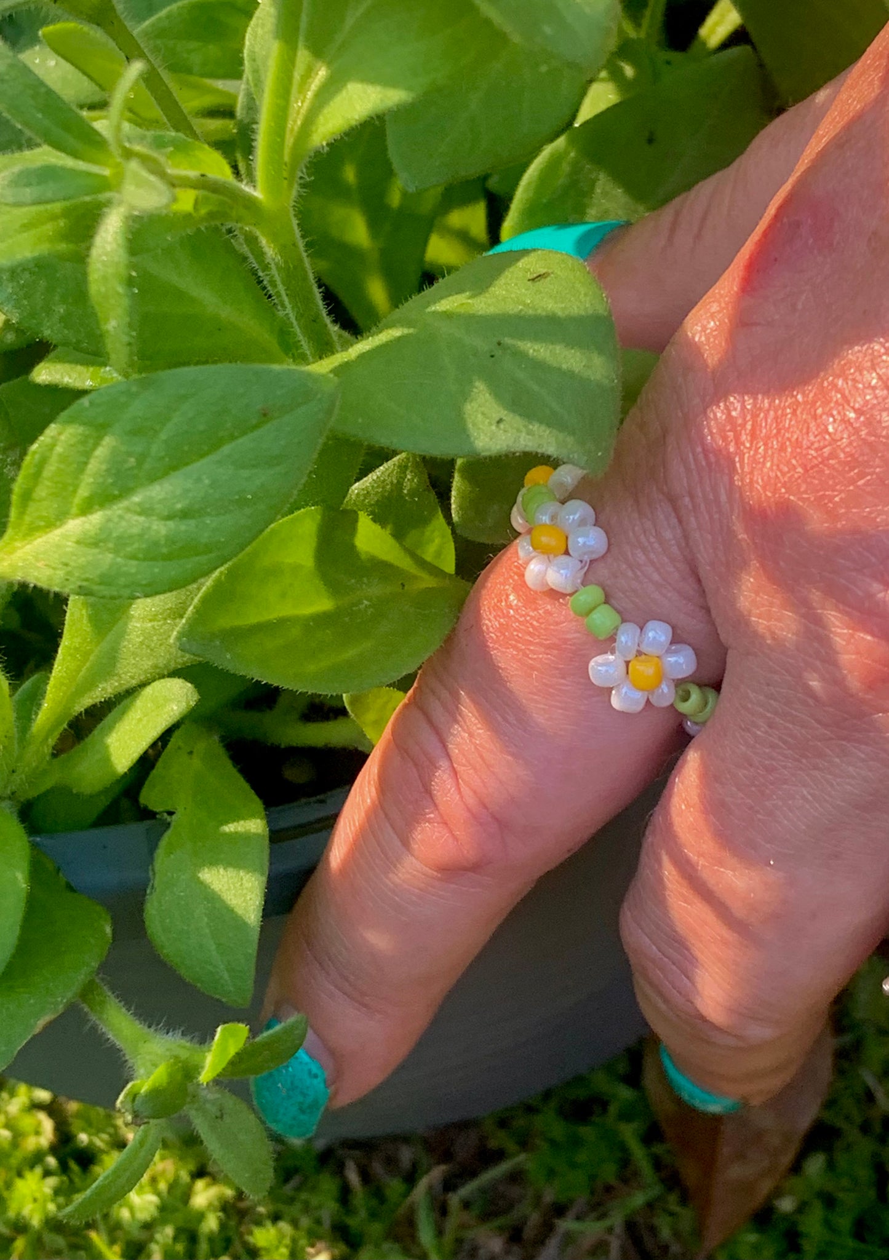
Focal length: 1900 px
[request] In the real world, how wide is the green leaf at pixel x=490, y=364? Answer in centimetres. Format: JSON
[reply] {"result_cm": 2.3}
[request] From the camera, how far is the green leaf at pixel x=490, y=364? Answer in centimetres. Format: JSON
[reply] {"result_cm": 22.0}
